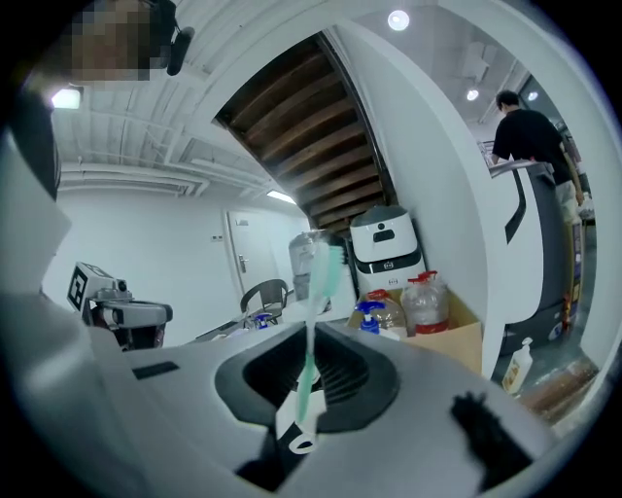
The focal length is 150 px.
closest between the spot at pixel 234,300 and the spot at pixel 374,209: The spot at pixel 374,209.
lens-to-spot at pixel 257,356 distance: 0.064 m.
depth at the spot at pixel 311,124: 1.224 m.
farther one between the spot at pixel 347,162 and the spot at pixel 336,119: The spot at pixel 347,162.
